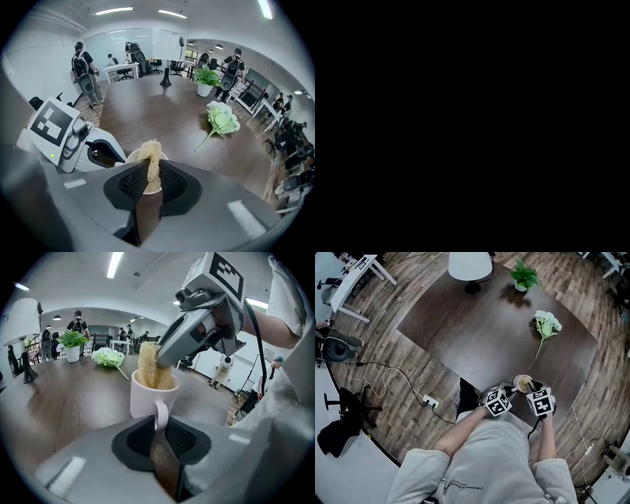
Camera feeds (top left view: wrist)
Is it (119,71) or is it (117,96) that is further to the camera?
(119,71)

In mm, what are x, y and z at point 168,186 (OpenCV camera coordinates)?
(14, 75, 78)

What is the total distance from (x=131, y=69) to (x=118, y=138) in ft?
10.929

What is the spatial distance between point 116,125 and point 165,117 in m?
0.209

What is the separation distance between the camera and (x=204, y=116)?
33.7 cm

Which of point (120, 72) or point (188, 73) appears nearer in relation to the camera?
point (120, 72)

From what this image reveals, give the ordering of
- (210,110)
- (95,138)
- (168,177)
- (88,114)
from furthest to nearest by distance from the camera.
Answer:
(88,114) → (210,110) → (95,138) → (168,177)

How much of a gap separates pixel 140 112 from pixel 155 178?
0.287m

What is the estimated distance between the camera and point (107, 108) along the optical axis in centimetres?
35.2

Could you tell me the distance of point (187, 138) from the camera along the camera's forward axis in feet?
0.850

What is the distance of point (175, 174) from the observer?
69mm

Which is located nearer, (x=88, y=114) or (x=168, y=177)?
(x=168, y=177)

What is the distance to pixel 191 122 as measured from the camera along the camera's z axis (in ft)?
1.022

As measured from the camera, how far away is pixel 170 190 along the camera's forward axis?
73 mm

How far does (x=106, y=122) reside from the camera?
11.51 inches

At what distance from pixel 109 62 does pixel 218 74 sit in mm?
4676

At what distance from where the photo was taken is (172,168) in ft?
0.255

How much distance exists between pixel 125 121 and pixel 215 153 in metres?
0.373

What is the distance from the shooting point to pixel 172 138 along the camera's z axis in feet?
0.851

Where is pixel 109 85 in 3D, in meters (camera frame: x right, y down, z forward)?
(-0.438, -0.360, 0.553)

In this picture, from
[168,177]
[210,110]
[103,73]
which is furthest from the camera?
[103,73]

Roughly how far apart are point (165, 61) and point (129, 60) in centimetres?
248.2

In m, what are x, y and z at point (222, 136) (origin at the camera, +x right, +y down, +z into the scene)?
(0.280, 0.047, 0.265)
